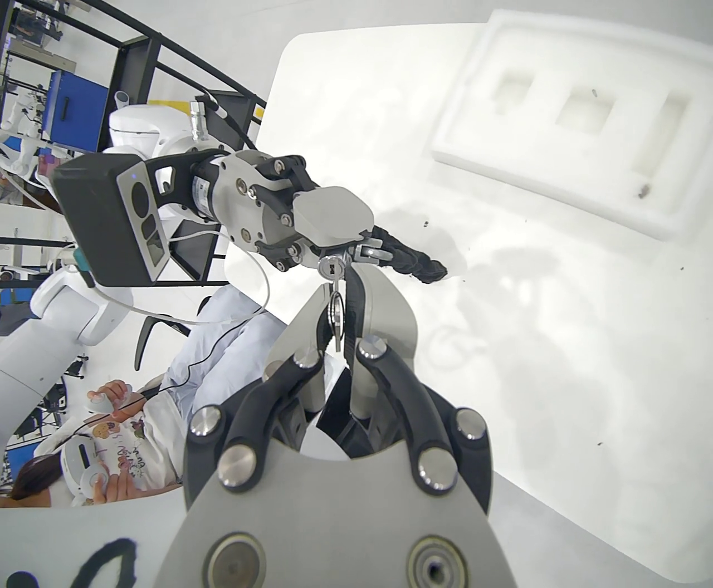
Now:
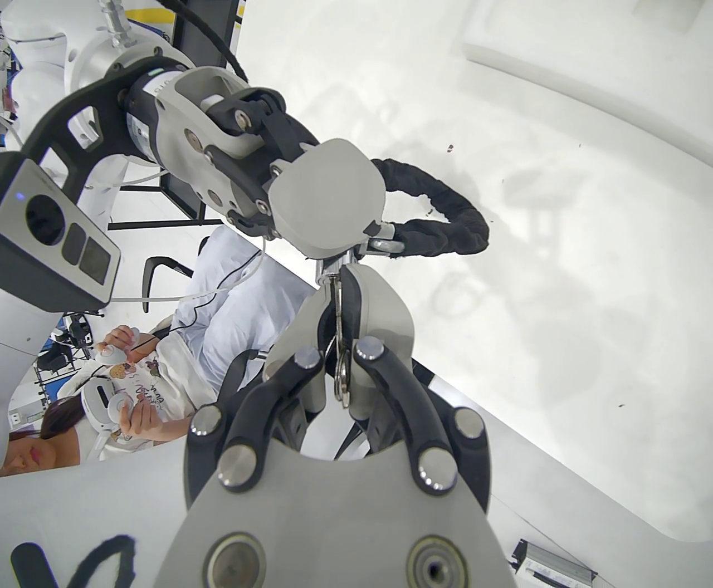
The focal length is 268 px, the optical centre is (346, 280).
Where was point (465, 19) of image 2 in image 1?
[433, 132]
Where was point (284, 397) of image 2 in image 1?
on the gripper
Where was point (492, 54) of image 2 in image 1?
[452, 157]
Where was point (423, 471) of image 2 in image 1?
on the gripper
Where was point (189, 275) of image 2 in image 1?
[186, 334]
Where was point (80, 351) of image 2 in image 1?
[51, 415]
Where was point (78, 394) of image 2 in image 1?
[57, 452]
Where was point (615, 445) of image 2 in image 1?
[600, 486]
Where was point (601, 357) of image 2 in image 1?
[572, 398]
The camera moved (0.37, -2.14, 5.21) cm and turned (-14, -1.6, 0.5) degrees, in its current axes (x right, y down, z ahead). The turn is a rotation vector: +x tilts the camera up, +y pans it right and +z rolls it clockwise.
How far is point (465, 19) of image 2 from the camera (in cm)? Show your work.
Match in image 1: (433, 132)
Lens distortion: too large to triangulate
Depth ~ 29.2 cm
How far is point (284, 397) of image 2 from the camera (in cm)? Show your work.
Match in image 1: it moves with the camera, so can't triangulate
Depth ~ 7.3 cm
